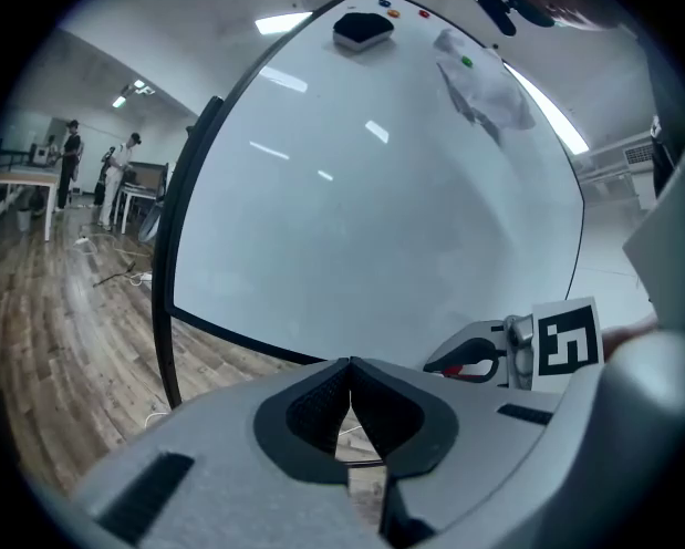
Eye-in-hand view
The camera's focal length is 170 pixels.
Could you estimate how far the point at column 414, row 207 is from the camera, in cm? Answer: 20.8
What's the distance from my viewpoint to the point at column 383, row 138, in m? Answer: 0.182
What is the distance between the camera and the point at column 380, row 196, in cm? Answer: 20.0
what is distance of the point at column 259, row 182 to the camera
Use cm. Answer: 17.8
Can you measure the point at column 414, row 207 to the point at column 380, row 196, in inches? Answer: 2.0
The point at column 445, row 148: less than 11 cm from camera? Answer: no
